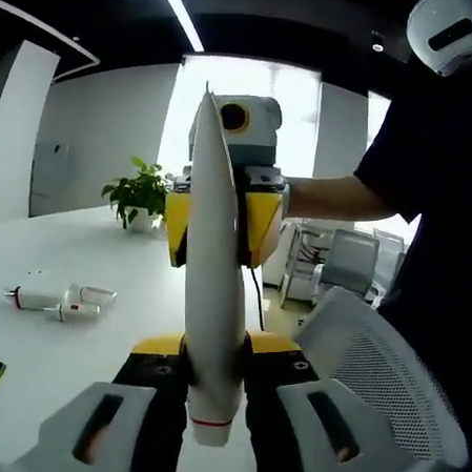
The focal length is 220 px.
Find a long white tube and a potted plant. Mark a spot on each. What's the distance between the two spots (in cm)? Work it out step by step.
Long white tube: pixel (213, 284), depth ~ 8.3 cm
Potted plant: pixel (138, 193), depth ~ 95.9 cm
Difference across the image ~ 39.3 cm
Depth difference = 95.9 - 8.3 = 87.6 cm
Total distance = sqrt(difference across the image**2 + depth difference**2) = sqrt(39.3**2 + 87.6**2) = 96.0 cm
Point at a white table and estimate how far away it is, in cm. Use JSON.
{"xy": [84, 251], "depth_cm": 67.2}
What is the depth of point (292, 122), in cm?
221.0
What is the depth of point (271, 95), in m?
2.187
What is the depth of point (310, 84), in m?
2.064
